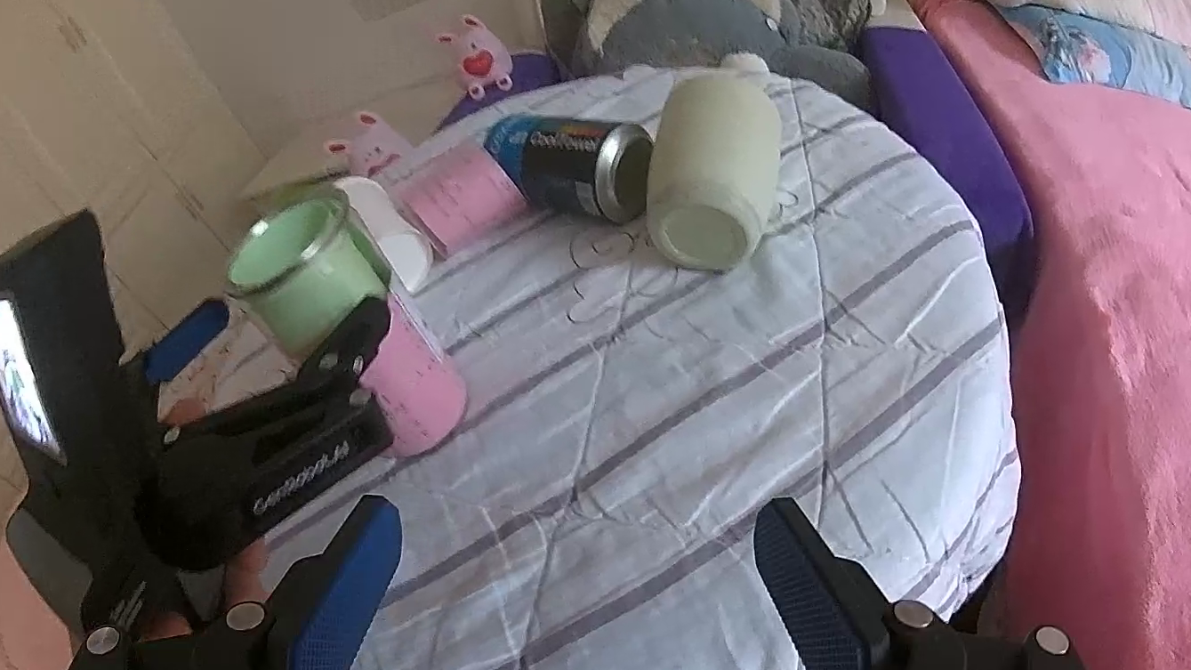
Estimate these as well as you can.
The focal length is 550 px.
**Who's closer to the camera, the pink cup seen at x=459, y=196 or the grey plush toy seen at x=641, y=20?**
The pink cup is closest.

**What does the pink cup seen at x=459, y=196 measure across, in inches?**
roughly 2.6in

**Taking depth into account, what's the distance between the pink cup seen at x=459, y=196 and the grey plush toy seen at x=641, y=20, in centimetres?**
Around 71.7cm.

